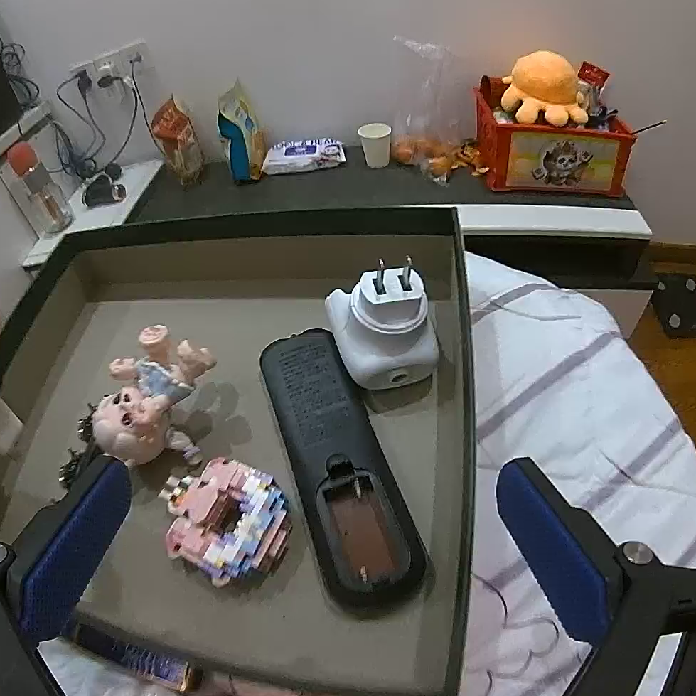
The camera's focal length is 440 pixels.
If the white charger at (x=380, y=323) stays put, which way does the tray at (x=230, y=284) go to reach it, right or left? right
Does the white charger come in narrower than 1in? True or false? false
